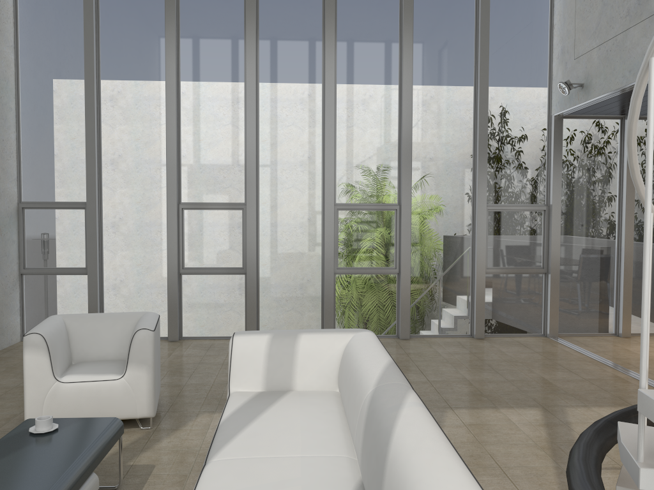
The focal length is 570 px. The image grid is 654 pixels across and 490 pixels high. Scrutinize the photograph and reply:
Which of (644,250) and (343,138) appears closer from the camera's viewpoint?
(644,250)

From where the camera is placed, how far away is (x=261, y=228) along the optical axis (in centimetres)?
675

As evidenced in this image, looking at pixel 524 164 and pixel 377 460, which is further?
pixel 524 164

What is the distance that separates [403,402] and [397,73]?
5.26 meters

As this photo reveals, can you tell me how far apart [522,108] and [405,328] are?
301 centimetres

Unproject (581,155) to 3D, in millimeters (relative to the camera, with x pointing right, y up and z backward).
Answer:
(3111, 1089, -6923)

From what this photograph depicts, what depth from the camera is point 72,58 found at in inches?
257

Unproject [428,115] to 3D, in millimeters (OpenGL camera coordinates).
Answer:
(1222, 1559, -6795)

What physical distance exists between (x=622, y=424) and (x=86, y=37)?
6.58 metres

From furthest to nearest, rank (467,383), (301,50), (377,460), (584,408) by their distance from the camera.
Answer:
(301,50), (467,383), (584,408), (377,460)

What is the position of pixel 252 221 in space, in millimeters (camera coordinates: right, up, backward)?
(-870, 280, -6621)

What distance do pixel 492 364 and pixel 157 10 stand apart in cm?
540

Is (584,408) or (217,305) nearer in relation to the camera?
(584,408)

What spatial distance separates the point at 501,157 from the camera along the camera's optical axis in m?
6.87

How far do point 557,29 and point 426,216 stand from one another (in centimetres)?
268

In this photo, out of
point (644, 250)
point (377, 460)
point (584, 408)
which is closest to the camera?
point (644, 250)

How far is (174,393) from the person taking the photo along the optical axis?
184 inches

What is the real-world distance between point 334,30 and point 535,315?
420 cm

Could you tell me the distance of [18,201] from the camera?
21.5 feet

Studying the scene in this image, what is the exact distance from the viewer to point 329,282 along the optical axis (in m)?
6.70

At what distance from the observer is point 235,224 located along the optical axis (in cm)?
672

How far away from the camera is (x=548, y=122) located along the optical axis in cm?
687

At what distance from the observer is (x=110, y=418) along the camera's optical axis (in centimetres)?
298
